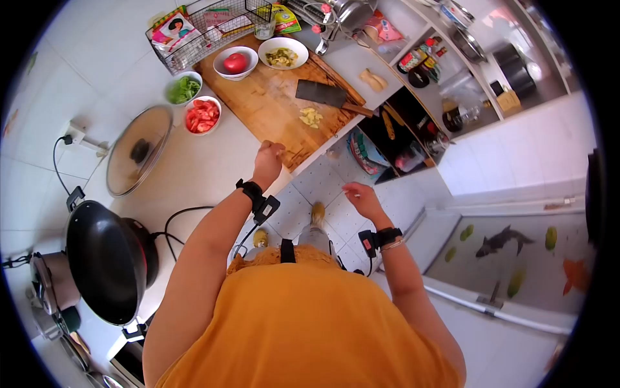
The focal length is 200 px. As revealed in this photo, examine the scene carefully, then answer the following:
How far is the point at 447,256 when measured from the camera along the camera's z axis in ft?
3.014

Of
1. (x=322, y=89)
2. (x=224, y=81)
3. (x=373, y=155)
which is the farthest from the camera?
(x=373, y=155)

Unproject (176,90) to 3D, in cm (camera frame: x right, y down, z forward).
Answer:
(-40.1, -35.5, 48.7)

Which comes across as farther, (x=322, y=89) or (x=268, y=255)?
(x=322, y=89)

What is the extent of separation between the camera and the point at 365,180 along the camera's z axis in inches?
56.50

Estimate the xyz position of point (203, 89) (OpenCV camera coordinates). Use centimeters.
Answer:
(-32.7, -37.3, 54.5)

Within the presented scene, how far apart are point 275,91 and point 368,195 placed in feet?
1.495

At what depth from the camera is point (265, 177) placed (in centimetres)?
45.0

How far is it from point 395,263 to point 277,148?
39.3 centimetres

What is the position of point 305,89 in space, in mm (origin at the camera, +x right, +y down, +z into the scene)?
(23, -386, 618)

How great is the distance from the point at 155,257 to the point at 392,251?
0.687 metres

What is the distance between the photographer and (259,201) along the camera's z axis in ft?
1.390

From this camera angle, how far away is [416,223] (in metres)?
1.438

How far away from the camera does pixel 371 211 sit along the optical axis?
44.5 cm

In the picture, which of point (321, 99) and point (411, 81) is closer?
point (321, 99)

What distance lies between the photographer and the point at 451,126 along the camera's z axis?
72.3 centimetres

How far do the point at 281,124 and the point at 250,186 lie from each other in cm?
27.7

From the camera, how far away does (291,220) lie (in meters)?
1.318

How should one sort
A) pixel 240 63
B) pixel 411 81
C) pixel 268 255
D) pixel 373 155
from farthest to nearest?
pixel 373 155
pixel 411 81
pixel 240 63
pixel 268 255

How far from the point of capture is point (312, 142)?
60.5 cm

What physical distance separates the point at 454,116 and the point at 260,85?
34.42 inches

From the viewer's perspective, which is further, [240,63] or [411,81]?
[411,81]

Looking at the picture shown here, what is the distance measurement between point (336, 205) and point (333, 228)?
6.44 inches
